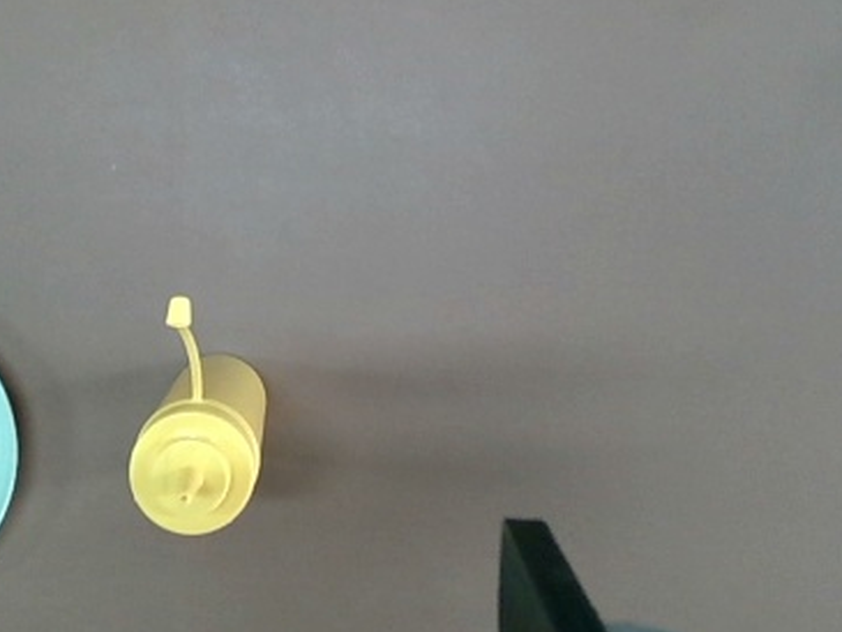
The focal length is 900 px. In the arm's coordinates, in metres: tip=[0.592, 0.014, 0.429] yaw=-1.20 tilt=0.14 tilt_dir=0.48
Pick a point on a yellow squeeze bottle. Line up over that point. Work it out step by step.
Yellow squeeze bottle: at (197, 457)
Where the gripper would land: (294, 323)
Gap right in the image ≈ -0.043 m
Gap up in the image ≈ -0.048 m
Image right, in the arm's axes = (cos(yaw), sin(yaw)) = (cos(-1.20), sin(-1.20)) = (0.362, -0.932)
Image up, in the arm's axes = (-sin(yaw), cos(yaw)) = (0.932, 0.362)
Move = gap right * image right + gap up * image up = -0.043 * (0.362, -0.932) + (-0.048) * (0.932, 0.362) = (-0.060, 0.023) m
Goal = tip + move = (0.592, 0.014) + (-0.060, 0.023) = (0.532, 0.037) m
Distance to move = sqrt((-0.060)^2 + 0.023^2) = 0.064 m
Lined up before moving (within 0.02 m)? 0.064 >= 0.02, so no
